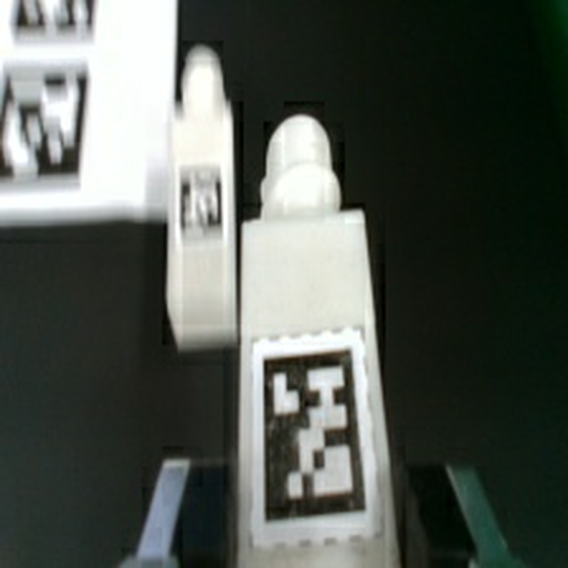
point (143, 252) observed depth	0.211 meters
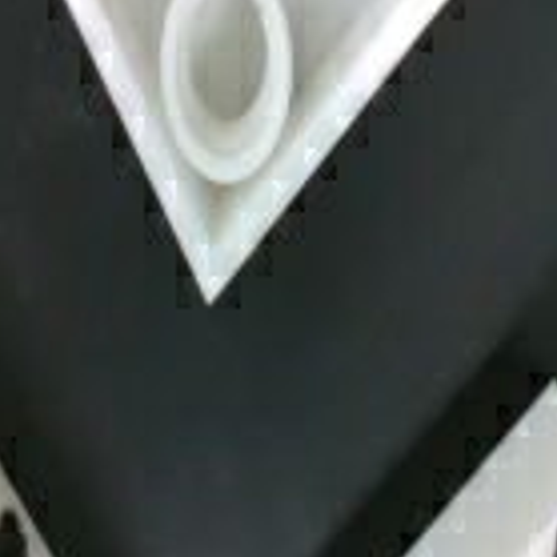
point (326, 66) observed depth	0.187 meters
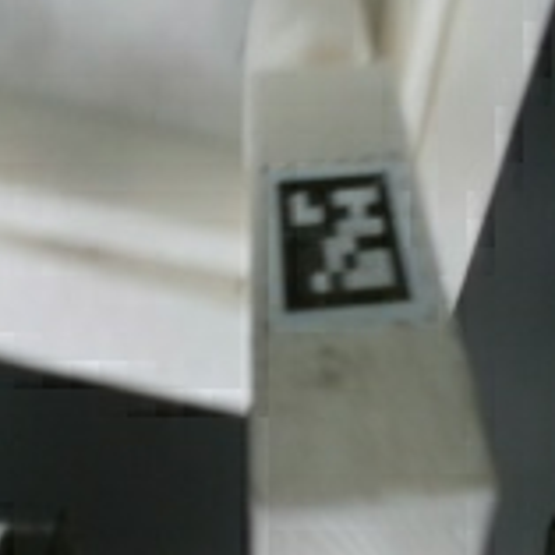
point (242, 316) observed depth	0.152 meters
